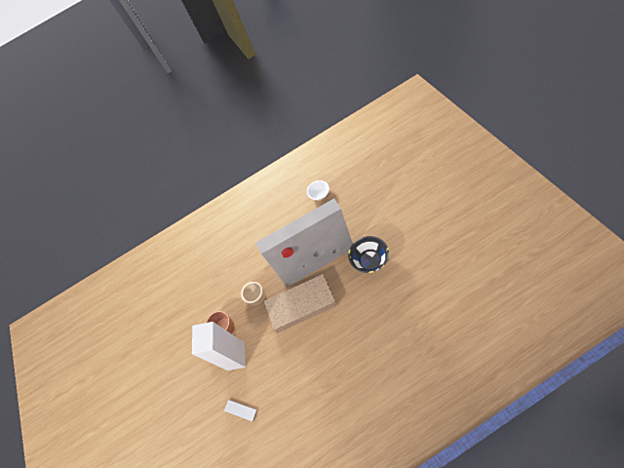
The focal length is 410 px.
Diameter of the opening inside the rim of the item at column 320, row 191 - 2.4in
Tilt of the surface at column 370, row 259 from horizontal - 0 deg
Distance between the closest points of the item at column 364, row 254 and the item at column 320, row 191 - 7.2in
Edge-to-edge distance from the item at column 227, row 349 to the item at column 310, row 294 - 3.4in
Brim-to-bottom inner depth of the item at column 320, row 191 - 0.9in
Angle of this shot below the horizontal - 58 deg
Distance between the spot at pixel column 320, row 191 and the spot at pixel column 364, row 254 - 9.8in
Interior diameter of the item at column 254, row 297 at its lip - 2.0in
